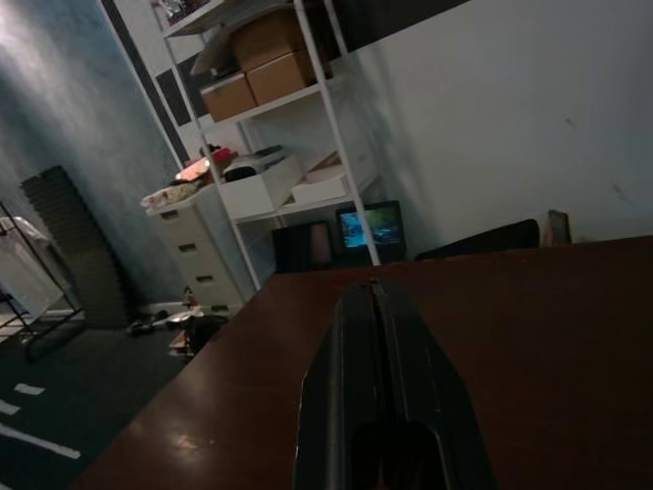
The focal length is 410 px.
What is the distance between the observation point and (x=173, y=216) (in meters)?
1.371

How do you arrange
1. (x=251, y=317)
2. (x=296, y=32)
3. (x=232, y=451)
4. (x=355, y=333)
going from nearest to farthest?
(x=355, y=333), (x=232, y=451), (x=251, y=317), (x=296, y=32)

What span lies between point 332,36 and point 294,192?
0.463 metres

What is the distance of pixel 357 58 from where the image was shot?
47.20 inches

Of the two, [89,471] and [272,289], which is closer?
[89,471]

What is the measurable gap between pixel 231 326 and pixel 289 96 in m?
0.731

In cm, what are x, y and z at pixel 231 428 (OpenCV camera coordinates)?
(-9.2, 18.4, 39.2)

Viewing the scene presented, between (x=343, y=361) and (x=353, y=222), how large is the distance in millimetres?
1343

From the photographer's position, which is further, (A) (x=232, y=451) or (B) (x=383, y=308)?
(A) (x=232, y=451)

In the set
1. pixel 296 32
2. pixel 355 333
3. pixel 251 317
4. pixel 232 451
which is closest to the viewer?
pixel 355 333

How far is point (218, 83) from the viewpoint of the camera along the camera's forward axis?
1236 mm

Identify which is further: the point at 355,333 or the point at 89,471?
the point at 89,471

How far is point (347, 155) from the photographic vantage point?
3.681ft

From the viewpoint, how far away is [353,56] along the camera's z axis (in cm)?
120.3

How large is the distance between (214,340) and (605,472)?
45.6 centimetres

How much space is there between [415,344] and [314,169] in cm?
120.2

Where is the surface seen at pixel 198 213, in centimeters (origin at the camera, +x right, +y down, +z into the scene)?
(-41.7, -7.2, 133.1)

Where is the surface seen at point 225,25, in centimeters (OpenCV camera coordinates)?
(-33.1, -68.7, 134.2)

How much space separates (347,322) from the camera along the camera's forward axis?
0.276 ft

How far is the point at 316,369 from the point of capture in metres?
0.078

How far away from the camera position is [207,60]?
119.7cm

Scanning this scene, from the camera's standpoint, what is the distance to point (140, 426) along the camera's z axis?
45.3 cm

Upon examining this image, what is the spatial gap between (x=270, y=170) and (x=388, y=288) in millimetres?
1232
